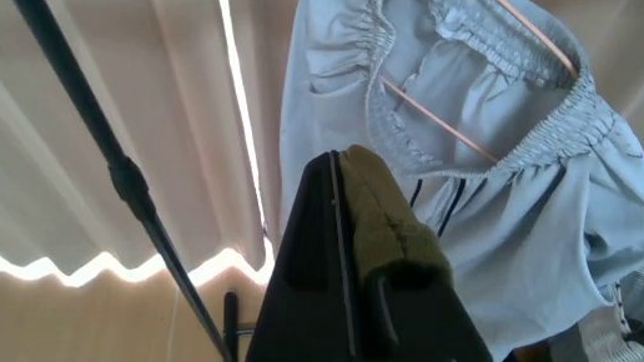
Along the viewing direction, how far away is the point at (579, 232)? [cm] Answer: The depth is 29.1 centimetres.
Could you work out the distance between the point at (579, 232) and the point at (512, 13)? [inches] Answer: Estimated: 6.5 inches.
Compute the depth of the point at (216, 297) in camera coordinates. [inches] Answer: 44.6 inches from the camera.
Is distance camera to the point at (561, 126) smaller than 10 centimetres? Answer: No
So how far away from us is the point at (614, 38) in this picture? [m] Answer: I'd estimate 0.610 metres.
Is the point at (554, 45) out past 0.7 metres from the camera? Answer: No
